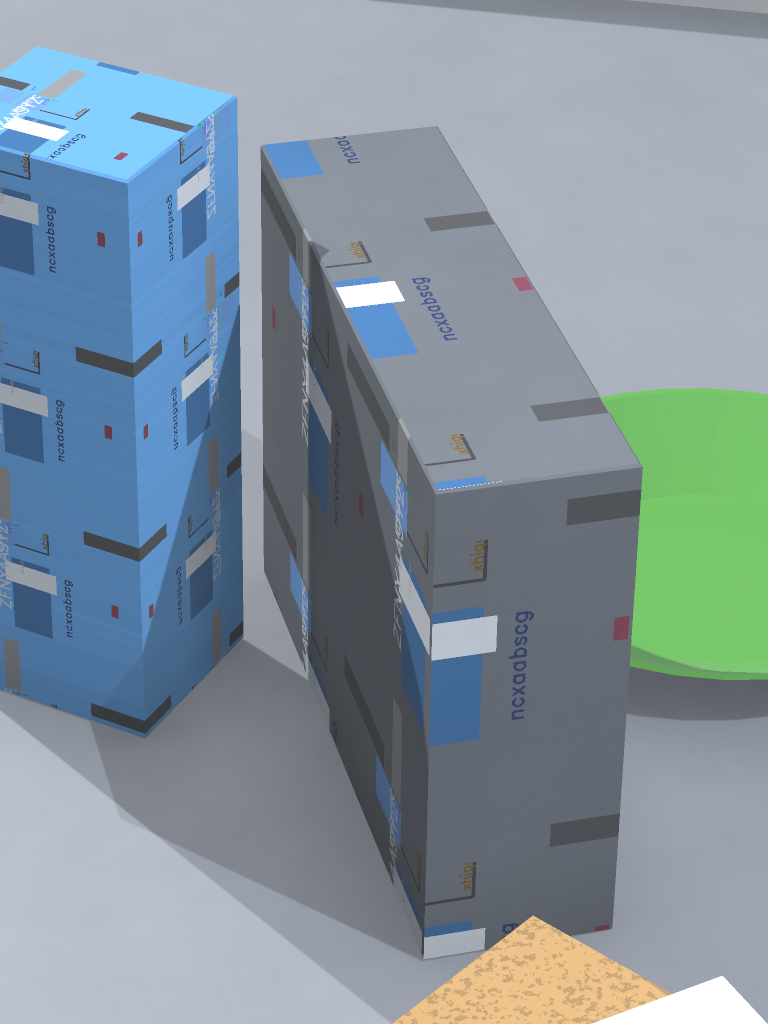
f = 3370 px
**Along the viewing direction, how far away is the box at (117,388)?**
The depth is 102 centimeters.

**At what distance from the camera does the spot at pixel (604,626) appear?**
Somewhere near 95 centimeters.

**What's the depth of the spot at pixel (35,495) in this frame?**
It's roughly 106 centimeters from the lens.

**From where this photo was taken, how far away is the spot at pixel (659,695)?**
It's roughly 111 centimeters from the lens.

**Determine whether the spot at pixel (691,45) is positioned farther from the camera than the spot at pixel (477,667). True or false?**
true

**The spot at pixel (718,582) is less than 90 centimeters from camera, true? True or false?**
false

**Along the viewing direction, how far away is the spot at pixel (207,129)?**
It's roughly 101 centimeters from the lens.

